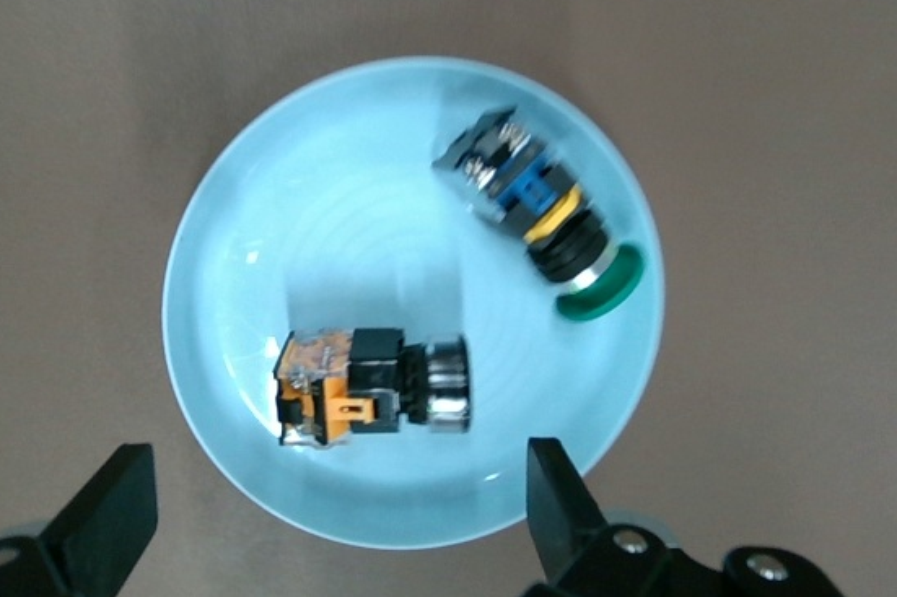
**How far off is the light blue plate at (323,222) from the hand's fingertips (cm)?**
9.6 cm

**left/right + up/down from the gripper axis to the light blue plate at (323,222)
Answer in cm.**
left 1.3 cm / up 5.4 cm

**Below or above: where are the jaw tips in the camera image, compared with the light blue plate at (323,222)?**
below

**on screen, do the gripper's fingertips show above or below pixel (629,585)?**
above

